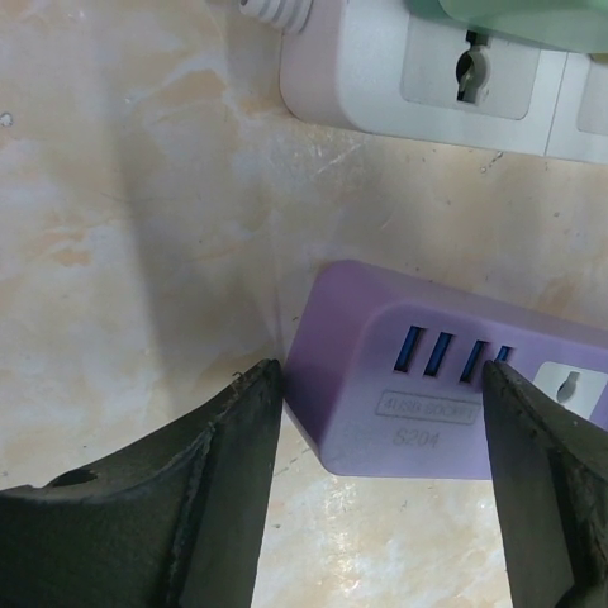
Prompt: How far back from the lens is the purple power strip at pixel column 400, row 336? A rough figure will do.
Response: 13 centimetres.

Prompt: Forward distance along the gripper's axis, fingertips to the white power strip at pixel column 378, row 63? A rough figure will do.
Response: 2 centimetres.

Prompt: aligned with the white power strip at pixel column 378, row 63 within 3 centimetres?
Response: No.

Prompt: How far apart sideways are the gripper tips and the green charger, and in what direction? A rough figure will do.
Response: 3 centimetres to the right.

